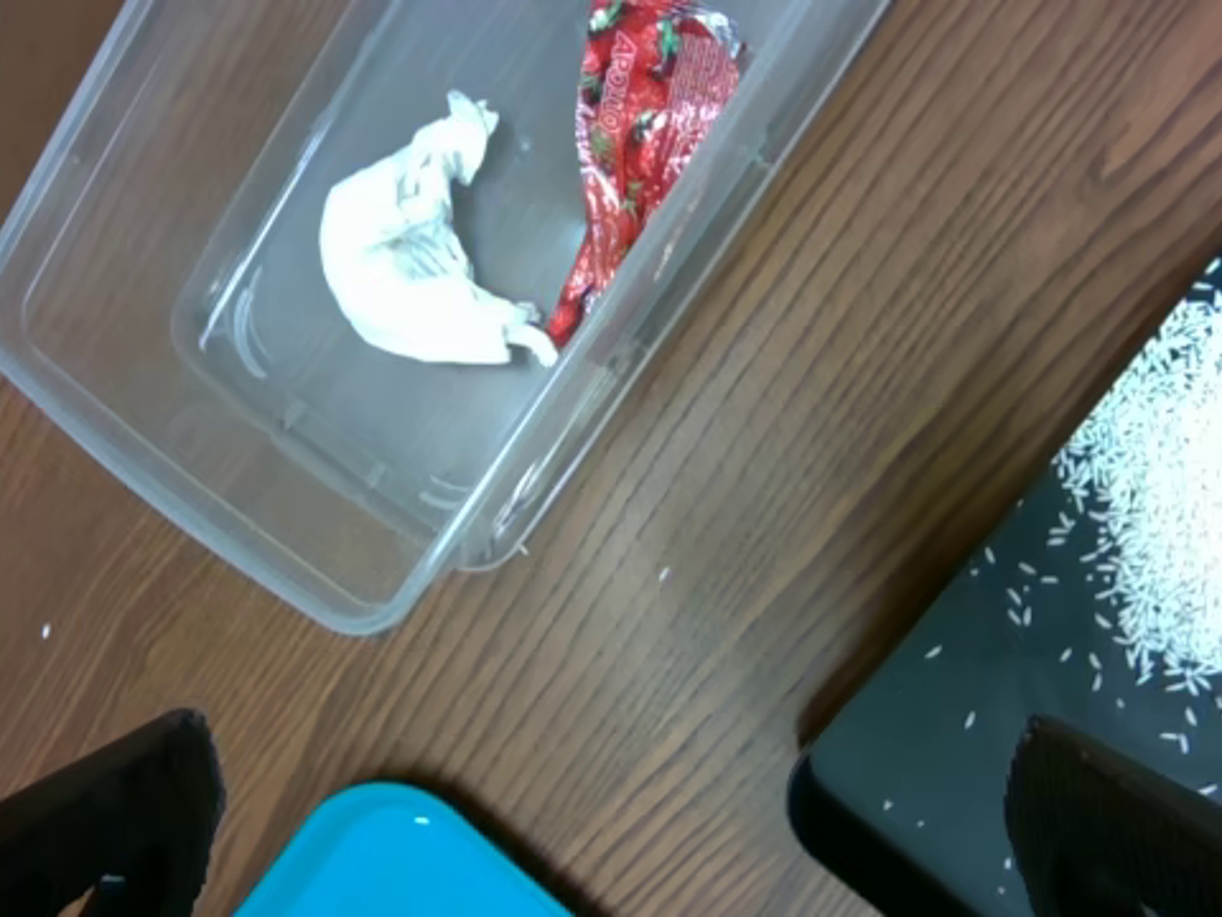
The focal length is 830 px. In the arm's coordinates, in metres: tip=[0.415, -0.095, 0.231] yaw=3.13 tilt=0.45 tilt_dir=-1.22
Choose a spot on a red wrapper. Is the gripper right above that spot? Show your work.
Red wrapper: pixel (663, 47)
Going straight down, the gripper lands at: (711, 539)
Offset right in the image ≈ -0.016 m
Offset up in the image ≈ 0.177 m
Image right, in the arm's axes = (cos(yaw), sin(yaw)) = (cos(3.13), sin(3.13)) = (-1.000, 0.012)
Image up, in the arm's axes = (-sin(yaw), cos(yaw)) = (-0.012, -1.000)
Move = offset right · image right + offset up · image up = -0.016 · (-1.000, 0.012) + 0.177 · (-0.012, -1.000) = (0.014, -0.177) m
Goal = tip + move = (0.415, -0.095) + (0.014, -0.177) = (0.429, -0.272) m
Distance to move = √(0.014² + (-0.177)²) = 0.178 m
Lined up (within 0.02 m)? 0.178 ≥ 0.02, so no
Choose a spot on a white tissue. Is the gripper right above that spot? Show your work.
White tissue: pixel (426, 317)
Going straight down, the gripper lands at: (711, 539)
Offset right in the image ≈ -0.105 m
Offset up in the image ≈ 0.085 m
Image right, in the arm's axes = (cos(yaw), sin(yaw)) = (cos(3.13), sin(3.13)) = (-1.000, 0.012)
Image up, in the arm's axes = (-sin(yaw), cos(yaw)) = (-0.012, -1.000)
Move = offset right · image right + offset up · image up = -0.105 · (-1.000, 0.012) + 0.085 · (-0.012, -1.000) = (0.104, -0.086) m
Goal = tip + move = (0.415, -0.095) + (0.104, -0.086) = (0.519, -0.181) m
Distance to move = √(0.104² + (-0.086)²) = 0.135 m
Lined up (within 0.02 m)? 0.135 ≥ 0.02, so no
